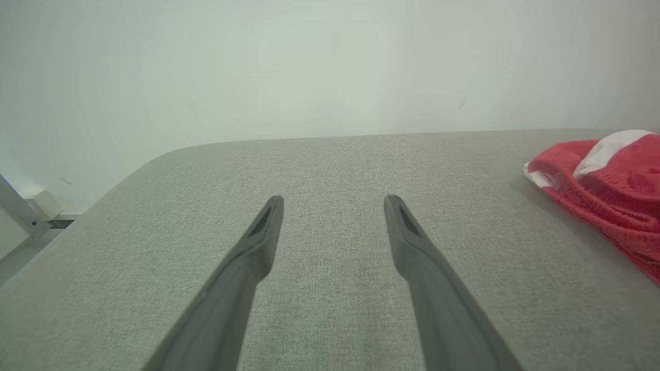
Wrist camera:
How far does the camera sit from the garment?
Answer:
roughly 0.195 m
